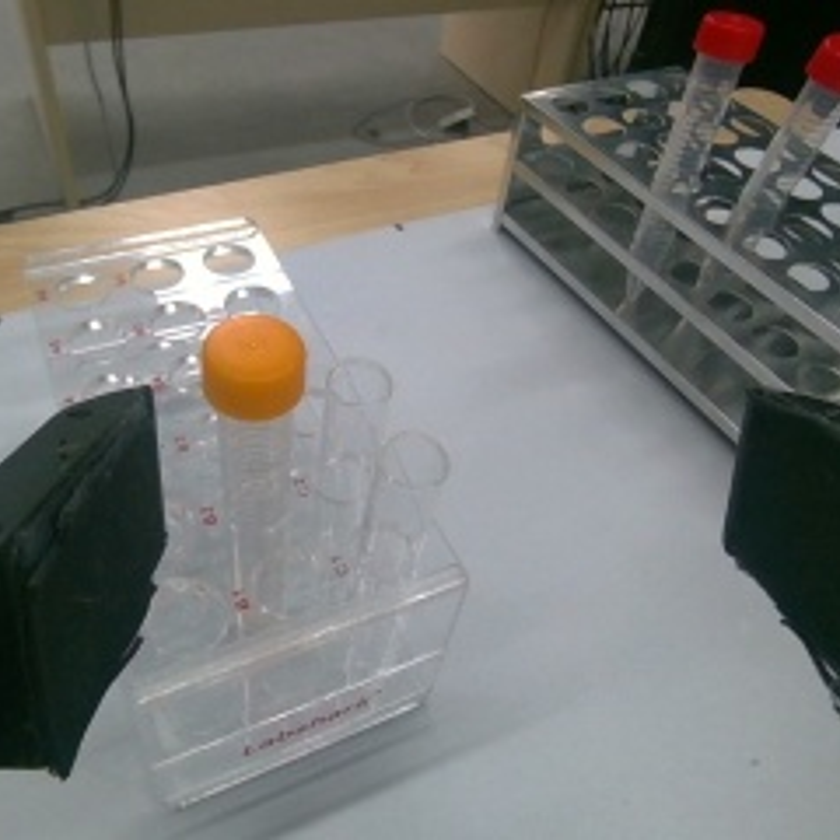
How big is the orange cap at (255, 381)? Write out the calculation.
Actual size ≈ 2.1 cm
Endpoints: (255, 316), (255, 418)
Apparent size = 418 - 316 = 102 px
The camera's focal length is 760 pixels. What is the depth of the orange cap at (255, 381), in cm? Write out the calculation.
Depth = focal length * actual size / apparent size = 760 * 2.1 / 102 = 15.6 cm
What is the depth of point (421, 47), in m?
2.30
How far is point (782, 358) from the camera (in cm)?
27.9
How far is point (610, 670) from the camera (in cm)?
24.2
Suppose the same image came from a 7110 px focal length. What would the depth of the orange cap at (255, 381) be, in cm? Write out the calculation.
Depth = focal length * actual size / apparent size = 7110 * 2.1 / 102 = 146.4 cm
